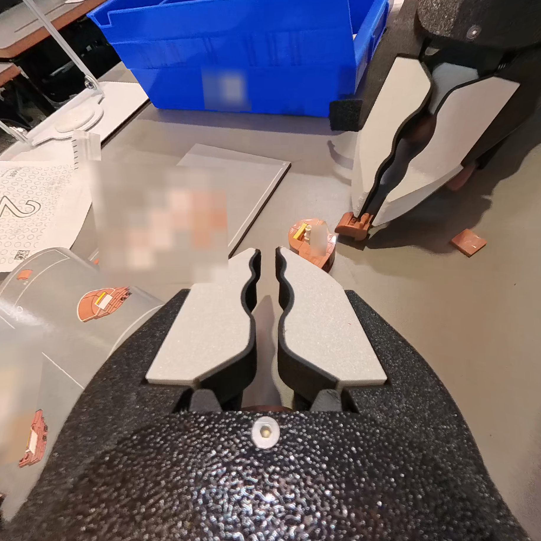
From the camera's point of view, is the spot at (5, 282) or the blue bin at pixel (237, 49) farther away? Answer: The blue bin at pixel (237, 49) lies farther out.
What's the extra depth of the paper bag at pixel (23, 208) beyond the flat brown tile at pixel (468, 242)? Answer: Something like 3.9 inches.
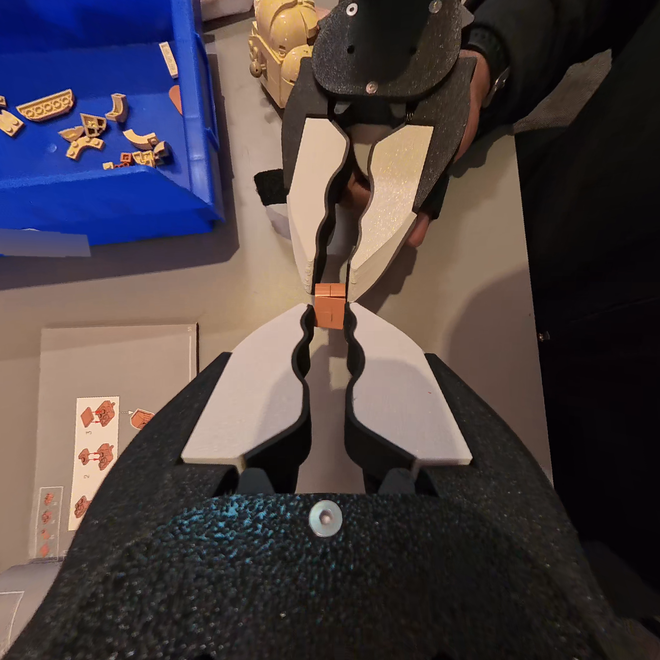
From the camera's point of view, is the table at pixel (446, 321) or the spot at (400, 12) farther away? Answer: The table at pixel (446, 321) lies farther out.
